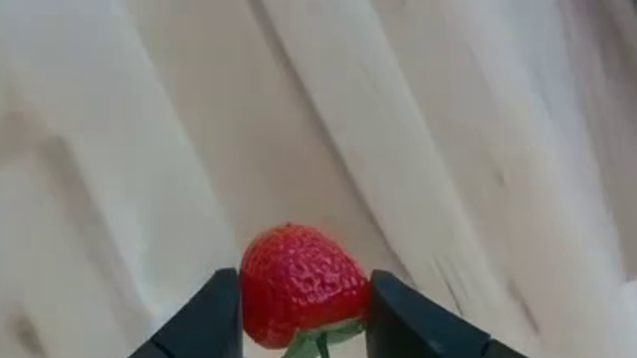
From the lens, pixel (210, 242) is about 0.209 m away.
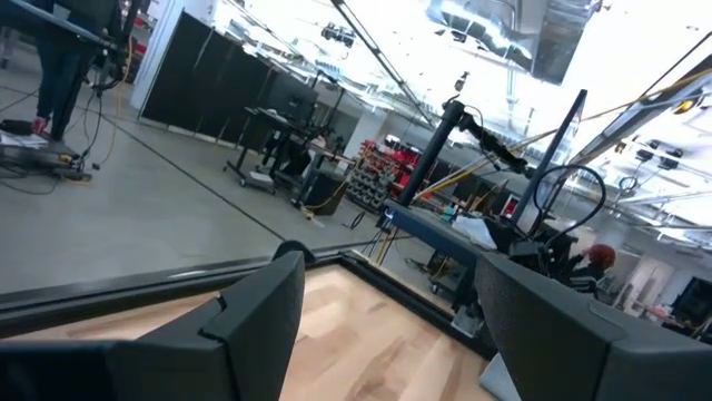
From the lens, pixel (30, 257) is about 1.538 m away.
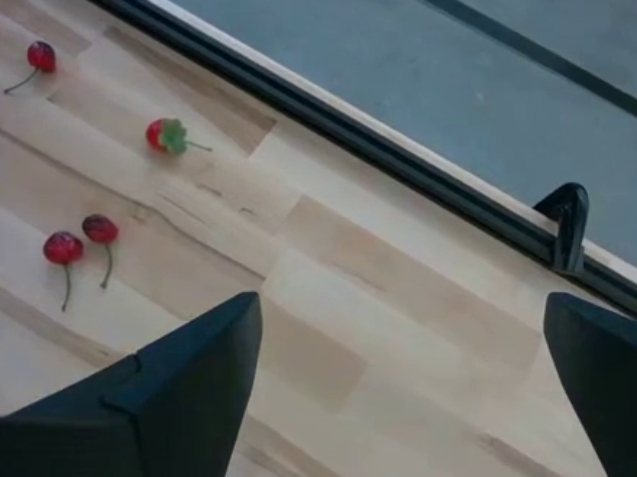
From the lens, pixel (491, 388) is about 0.341 m away.
